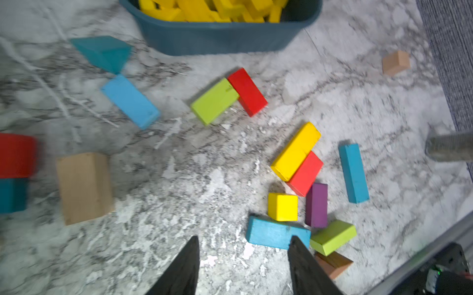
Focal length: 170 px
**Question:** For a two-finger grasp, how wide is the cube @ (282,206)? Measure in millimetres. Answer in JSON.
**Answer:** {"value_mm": 37}

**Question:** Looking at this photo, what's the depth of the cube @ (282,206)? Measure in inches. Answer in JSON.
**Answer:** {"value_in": 8.0}

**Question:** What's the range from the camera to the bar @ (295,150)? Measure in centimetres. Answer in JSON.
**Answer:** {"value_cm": 23.3}

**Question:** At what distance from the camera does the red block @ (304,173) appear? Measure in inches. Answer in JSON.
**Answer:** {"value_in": 9.2}

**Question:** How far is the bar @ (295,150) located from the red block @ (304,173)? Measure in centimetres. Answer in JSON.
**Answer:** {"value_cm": 3.3}

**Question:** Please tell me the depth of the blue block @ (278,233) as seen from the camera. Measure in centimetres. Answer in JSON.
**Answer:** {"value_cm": 21.4}

